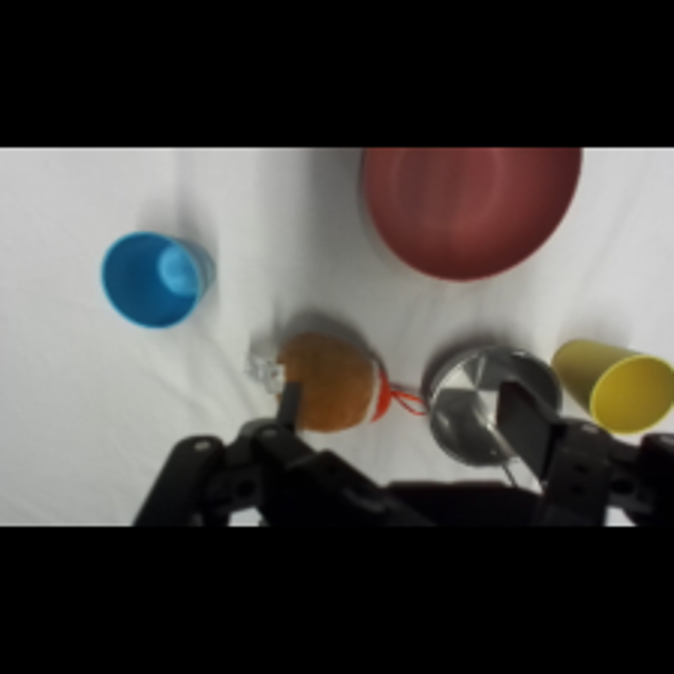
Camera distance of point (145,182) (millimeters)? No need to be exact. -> 348
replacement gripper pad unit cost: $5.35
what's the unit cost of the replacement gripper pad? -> The replacement gripper pad costs $5.35 per unit.
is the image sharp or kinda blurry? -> It's somewhat blurry, with soft edges on the objects.
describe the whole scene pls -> Several items are spread on a white cloth, including a blue cup, a yellow cup, a reddish bowl and a shiny metal container. There's also a brown rounded object with a red end and a red loop. Dark gripper parts show along the bottom, and black bars fill the top and bottom of the frame.
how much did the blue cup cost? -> Can't tell what the blue cup cost from a photo.
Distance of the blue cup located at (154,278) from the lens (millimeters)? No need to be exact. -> 364
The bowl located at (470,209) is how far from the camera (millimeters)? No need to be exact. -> 358
